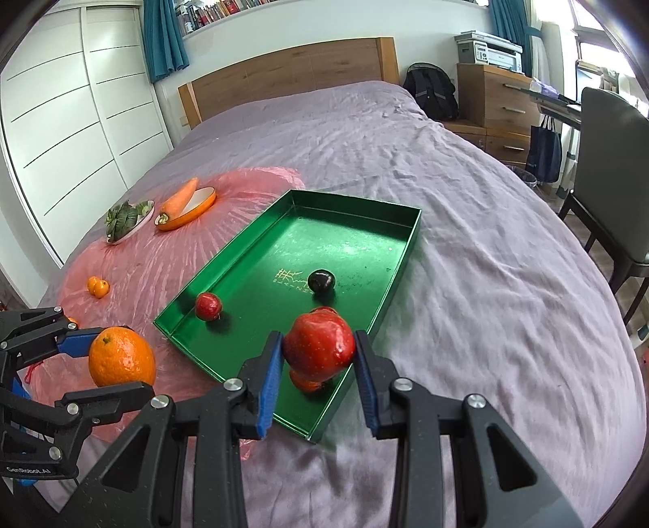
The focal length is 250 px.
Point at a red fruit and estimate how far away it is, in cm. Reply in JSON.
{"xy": [321, 343], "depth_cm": 10.0}
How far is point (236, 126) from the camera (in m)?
1.143
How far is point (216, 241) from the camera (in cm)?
38.1
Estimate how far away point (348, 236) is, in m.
0.337
